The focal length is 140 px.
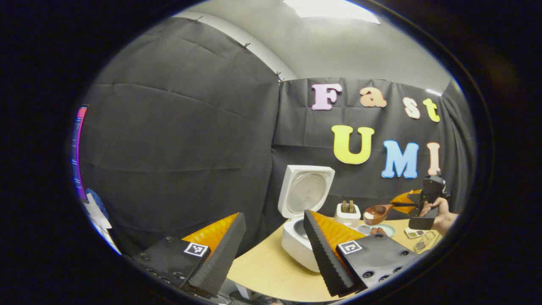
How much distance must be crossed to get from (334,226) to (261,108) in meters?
1.23

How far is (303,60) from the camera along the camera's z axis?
2.48 meters

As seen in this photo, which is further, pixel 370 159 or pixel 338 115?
pixel 338 115

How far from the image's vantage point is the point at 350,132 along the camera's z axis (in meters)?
0.98

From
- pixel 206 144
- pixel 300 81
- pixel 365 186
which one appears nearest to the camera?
pixel 206 144

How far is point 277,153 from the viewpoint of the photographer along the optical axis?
4.197 ft

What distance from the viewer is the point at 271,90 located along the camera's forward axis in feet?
4.37

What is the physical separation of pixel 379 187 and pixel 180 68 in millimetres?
1571

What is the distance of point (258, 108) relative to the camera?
3.745ft

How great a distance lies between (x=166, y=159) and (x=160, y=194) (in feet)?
0.66

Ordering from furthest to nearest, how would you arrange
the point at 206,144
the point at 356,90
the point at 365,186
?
the point at 356,90 → the point at 365,186 → the point at 206,144

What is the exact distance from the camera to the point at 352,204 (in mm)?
636

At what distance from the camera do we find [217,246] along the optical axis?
0.07 m

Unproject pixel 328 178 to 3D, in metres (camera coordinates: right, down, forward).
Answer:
(0.269, 0.129, 0.589)

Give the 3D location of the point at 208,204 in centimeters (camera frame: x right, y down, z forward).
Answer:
(-38.6, 35.0, 71.8)

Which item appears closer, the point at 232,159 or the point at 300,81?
the point at 232,159

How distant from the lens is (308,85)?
130.6 cm

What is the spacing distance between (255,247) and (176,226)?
17.61 inches

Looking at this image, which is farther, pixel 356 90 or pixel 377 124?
pixel 356 90

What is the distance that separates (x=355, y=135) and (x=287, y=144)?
62.9 cm

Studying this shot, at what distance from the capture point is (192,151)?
62.8 cm

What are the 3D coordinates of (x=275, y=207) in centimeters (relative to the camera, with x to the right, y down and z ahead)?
(3.9, 55.4, 115.0)

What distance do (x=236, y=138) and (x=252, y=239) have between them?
42.29 inches
